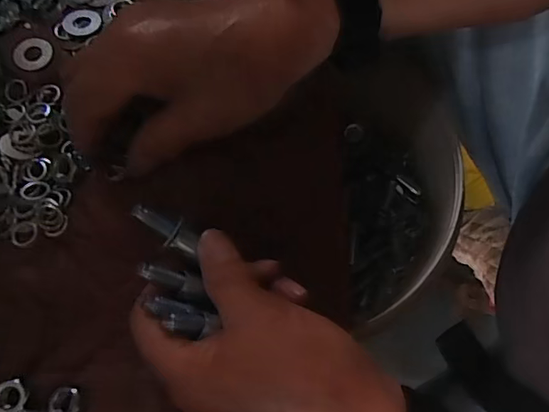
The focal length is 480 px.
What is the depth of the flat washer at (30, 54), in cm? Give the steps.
Edges: (12, 54), (53, 54)
Real span ≈ 2.4 cm
Span in pixels = 53 - 12 = 41 px
Distance = focal length * real span / span in pixels = 480 * 2.4 / 41 = 28.1 cm
